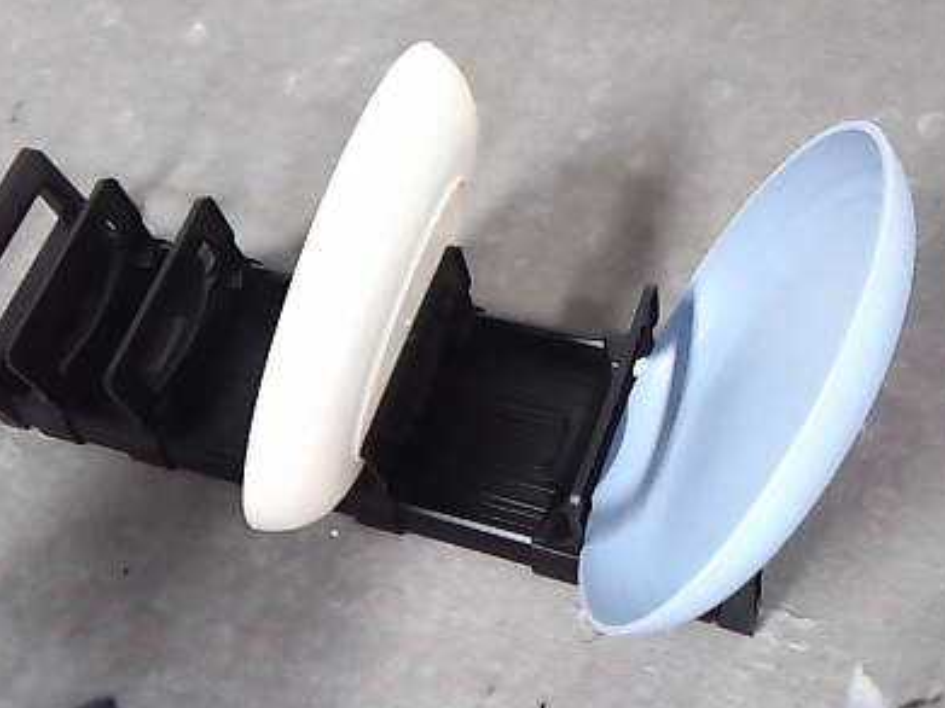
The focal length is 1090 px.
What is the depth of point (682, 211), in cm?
54.4
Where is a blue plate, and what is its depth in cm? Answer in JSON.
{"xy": [762, 370], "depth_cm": 40.6}
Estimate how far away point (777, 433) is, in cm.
35.3
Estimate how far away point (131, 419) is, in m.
0.498
